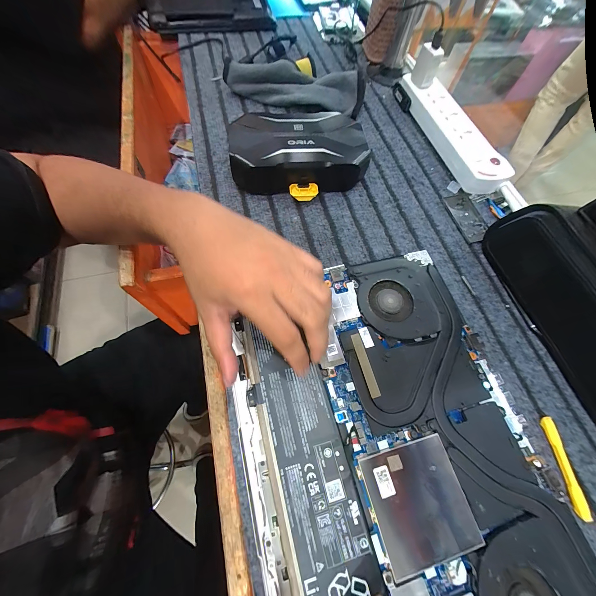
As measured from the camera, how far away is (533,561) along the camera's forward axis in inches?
7.46

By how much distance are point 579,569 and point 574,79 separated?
1796 mm

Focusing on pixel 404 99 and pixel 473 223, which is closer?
pixel 473 223

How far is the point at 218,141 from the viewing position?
15.22 inches

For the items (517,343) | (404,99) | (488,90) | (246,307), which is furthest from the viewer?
(488,90)

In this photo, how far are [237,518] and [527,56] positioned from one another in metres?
1.96

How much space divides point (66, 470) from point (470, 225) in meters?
0.53

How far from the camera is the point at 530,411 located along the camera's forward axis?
25.6 cm

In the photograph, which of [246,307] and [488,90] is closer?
[246,307]

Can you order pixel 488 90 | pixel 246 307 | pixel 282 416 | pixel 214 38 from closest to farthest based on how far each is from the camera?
pixel 246 307 → pixel 282 416 → pixel 214 38 → pixel 488 90

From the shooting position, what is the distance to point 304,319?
0.18 m

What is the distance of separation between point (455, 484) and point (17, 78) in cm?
91.7

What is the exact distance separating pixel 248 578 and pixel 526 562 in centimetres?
21.1

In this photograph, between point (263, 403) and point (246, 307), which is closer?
point (246, 307)

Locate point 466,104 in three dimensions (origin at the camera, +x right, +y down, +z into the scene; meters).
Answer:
(0.861, -0.992, 1.290)

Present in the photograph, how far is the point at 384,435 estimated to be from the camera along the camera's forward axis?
223 millimetres

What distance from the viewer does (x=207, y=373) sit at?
10.06 inches

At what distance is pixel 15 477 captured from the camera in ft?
0.66

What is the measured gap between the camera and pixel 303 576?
0.18 m

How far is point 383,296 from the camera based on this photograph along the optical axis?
0.897ft

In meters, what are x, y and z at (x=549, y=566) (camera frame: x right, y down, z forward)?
(0.189, 0.201, 0.189)

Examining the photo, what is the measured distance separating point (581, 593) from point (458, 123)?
53.6cm

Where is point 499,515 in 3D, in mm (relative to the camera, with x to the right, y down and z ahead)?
(161, 173, 200)
